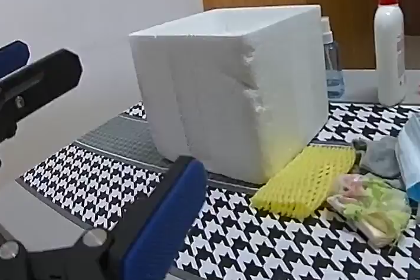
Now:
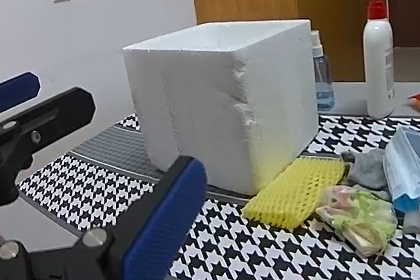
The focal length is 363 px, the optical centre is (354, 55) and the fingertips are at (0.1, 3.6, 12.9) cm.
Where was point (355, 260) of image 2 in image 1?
[367, 251]
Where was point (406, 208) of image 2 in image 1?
out of view
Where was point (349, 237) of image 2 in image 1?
[361, 227]
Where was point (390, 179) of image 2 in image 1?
[404, 167]
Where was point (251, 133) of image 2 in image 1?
[261, 120]
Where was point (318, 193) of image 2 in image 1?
[329, 182]
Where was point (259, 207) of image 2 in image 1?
[268, 196]
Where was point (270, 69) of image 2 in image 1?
[279, 55]
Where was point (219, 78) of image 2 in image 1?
[228, 63]
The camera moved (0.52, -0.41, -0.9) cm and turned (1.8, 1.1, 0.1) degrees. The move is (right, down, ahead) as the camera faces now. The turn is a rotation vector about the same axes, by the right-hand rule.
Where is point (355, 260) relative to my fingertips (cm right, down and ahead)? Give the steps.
Match in image 1: (367, 251)
Lens distortion: too large to triangulate
Depth ≈ 26.2 cm
Right of the camera ≈ 0.1 cm
Down from the camera ≈ 16.8 cm
Offset = (right, down, depth) − fingertips = (0.1, 16.8, 26.2) − (0.1, 3.6, 12.9) = (0.0, 13.2, 13.3) cm
Between the fingers? no
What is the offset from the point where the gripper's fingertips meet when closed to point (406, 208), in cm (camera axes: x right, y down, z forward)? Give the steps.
Match in image 1: out of view, so can't triangulate
Depth ≈ 29.9 cm
Right of the camera ≈ 4.6 cm
Down from the camera ≈ 13.6 cm
Offset = (right, down, depth) − fingertips = (4.6, 13.6, 29.9) − (0.1, 3.6, 12.9) = (4.5, 10.0, 17.0) cm
Between the fingers? no
